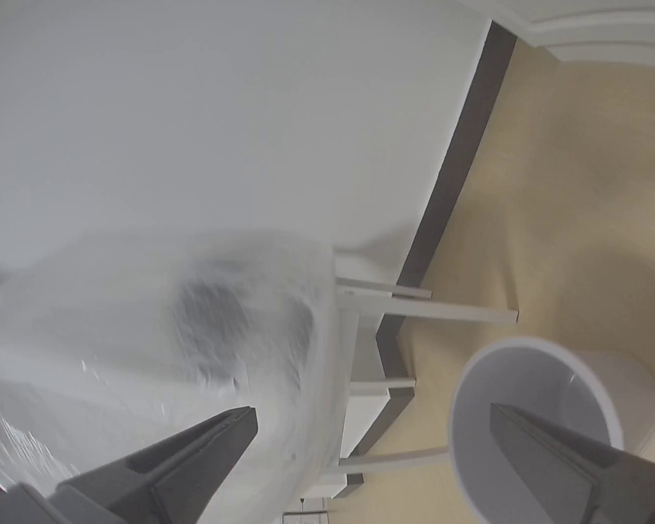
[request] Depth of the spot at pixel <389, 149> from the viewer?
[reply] 655 millimetres
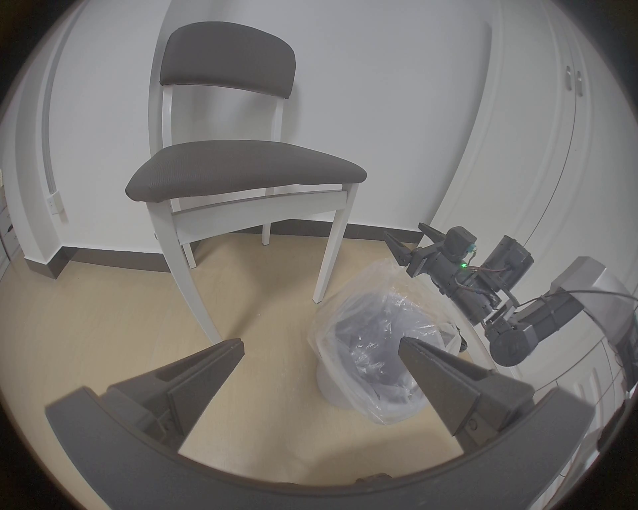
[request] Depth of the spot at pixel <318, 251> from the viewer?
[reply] 807 millimetres
